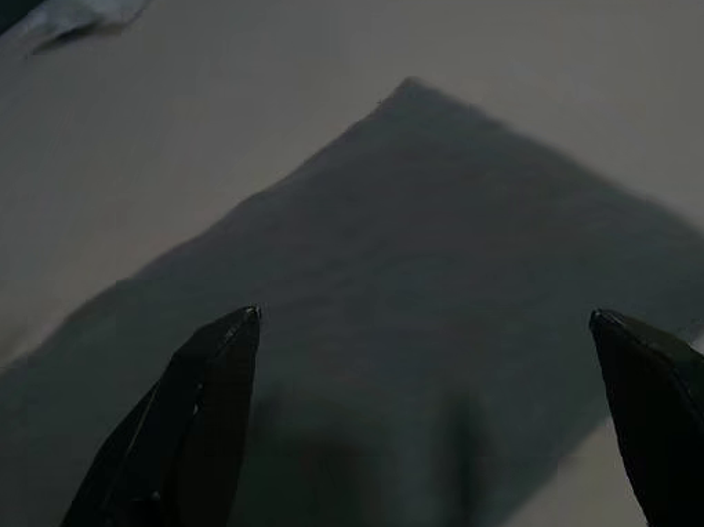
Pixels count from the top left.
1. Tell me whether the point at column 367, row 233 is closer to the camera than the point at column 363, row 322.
No
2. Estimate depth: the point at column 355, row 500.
21 centimetres or so.
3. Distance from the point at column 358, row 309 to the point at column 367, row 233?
approx 5 centimetres
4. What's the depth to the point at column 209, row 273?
I'd estimate 29 centimetres.
